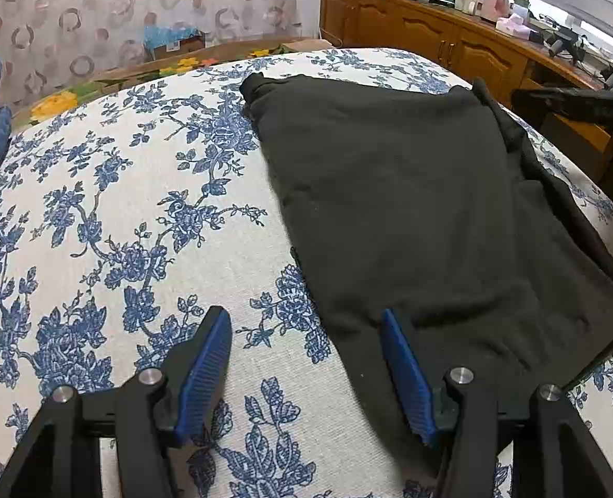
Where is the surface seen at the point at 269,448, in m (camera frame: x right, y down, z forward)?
(-0.013, 0.072, 0.098)

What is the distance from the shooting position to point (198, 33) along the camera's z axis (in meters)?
1.460

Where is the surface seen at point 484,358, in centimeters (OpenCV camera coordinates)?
(7.6, 4.8, 11.7)

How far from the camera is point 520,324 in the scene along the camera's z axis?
0.123 m

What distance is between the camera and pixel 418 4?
111.3 centimetres

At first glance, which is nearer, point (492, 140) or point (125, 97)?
point (492, 140)

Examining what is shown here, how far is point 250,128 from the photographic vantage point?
0.719ft

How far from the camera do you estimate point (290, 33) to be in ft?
5.819

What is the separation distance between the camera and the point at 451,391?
0.234 ft

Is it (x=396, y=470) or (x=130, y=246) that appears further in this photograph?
(x=130, y=246)

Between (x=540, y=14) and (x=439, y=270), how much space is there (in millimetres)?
1741

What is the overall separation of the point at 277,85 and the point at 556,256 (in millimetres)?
220

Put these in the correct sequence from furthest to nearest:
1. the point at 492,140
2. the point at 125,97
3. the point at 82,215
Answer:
the point at 125,97 → the point at 492,140 → the point at 82,215

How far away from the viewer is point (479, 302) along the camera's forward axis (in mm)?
129

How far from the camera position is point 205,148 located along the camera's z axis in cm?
20.4

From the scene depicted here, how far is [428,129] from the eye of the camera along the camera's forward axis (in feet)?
0.669

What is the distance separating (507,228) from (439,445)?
0.455 ft

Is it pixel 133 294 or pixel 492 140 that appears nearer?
pixel 133 294

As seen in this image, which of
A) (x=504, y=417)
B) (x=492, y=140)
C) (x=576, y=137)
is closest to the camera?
(x=504, y=417)

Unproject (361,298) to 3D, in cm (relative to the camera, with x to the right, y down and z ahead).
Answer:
(2.3, 2.1, 13.1)

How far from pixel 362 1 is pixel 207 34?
0.959 m

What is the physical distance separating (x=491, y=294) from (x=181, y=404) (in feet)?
0.442

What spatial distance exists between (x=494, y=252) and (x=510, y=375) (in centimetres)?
6.6
